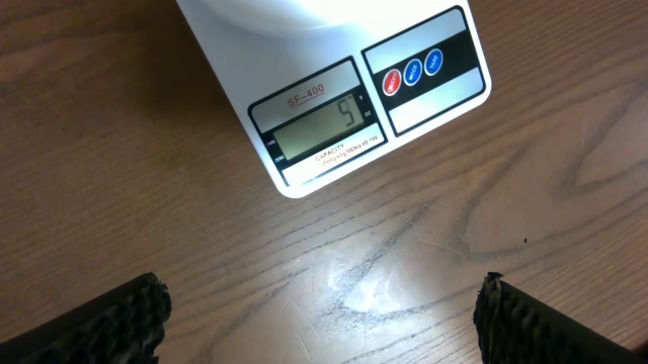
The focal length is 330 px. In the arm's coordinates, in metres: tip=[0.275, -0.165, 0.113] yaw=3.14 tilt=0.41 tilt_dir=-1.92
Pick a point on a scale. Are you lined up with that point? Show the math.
Scale: pixel (425, 71)
Where the gripper would land: (297, 221)
Gap right in the image: about 0.075 m
Gap up in the image: about 0.094 m
Image right, in the arm's axes = (cos(yaw), sin(yaw)) = (cos(3.14), sin(3.14)) = (-1.000, 0.002)
Image up, in the arm's axes = (-sin(yaw), cos(yaw)) = (-0.002, -1.000)
Move = gap right * image right + gap up * image up = 0.075 * (-1.000, 0.002) + 0.094 * (-0.002, -1.000) = (-0.075, -0.094) m
Target = tip + move = (0.275, -0.165) + (-0.075, -0.094) = (0.200, -0.259) m
Length of the move = sqrt((-0.075)^2 + (-0.094)^2) = 0.120 m
Lined up (within 0.02 m)? 0.120 >= 0.02, so no
